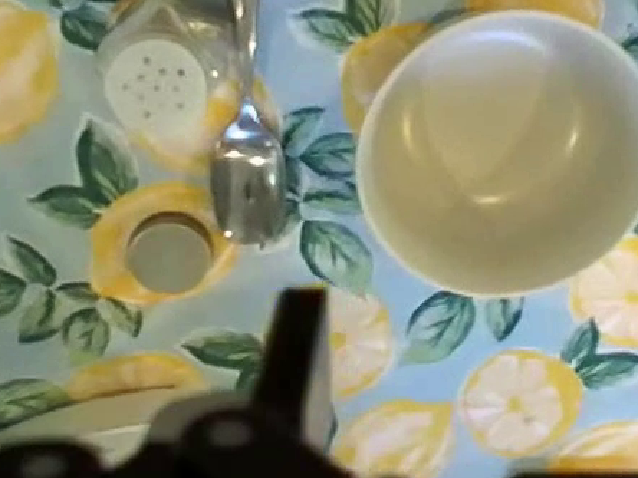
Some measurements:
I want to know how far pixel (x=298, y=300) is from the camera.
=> roughly 0.149 m
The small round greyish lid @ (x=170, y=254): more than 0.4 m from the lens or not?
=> yes
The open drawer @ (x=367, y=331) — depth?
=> not in frame
